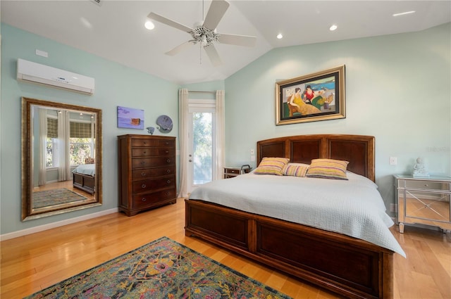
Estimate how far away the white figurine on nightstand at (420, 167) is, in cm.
245.5
